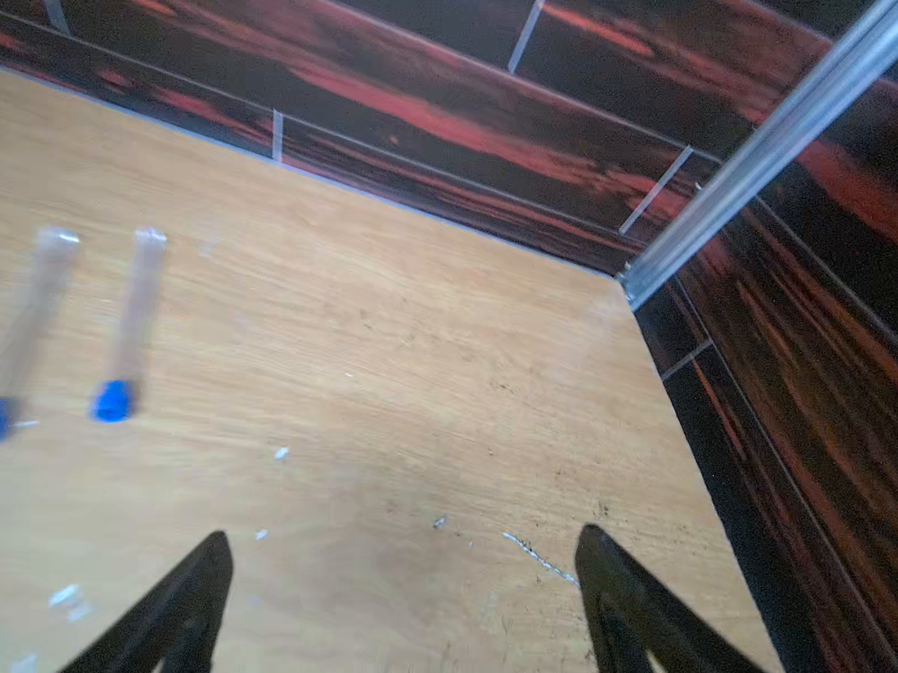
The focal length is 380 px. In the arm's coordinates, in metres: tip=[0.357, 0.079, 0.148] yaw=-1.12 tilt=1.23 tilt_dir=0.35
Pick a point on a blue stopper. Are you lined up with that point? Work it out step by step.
Blue stopper: at (114, 408)
Going straight down, the gripper lands at: (321, 629)
Offset right in the picture ≈ -0.135 m
Offset up in the picture ≈ 0.091 m
Picture right, in the arm's axes = (cos(yaw), sin(yaw)) = (cos(-1.12), sin(-1.12)) = (0.436, -0.900)
Picture up, in the arm's axes = (-sin(yaw), cos(yaw)) = (0.900, 0.436)
Move = offset right × picture right + offset up × picture up = -0.135 × (0.436, -0.900) + 0.091 × (0.900, 0.436) = (0.023, 0.161) m
New position = tip + move = (0.357, 0.079) + (0.023, 0.161) = (0.380, 0.240) m
Length of the move = √(0.023² + 0.161²) = 0.163 m
Lined up (within 0.02 m)? 0.163 ≥ 0.02, so no
